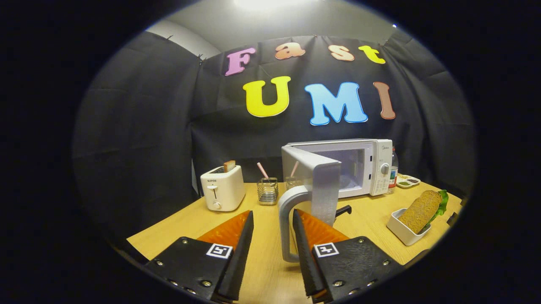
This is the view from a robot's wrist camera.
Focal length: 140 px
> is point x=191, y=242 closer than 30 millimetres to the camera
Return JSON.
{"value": false}
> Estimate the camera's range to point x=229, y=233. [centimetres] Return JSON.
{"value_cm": 9.2}
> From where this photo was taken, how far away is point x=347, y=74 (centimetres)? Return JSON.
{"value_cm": 63.5}
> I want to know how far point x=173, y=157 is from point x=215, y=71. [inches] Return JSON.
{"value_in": 32.9}
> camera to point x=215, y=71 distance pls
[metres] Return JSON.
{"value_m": 0.842}
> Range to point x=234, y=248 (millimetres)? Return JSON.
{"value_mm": 72}
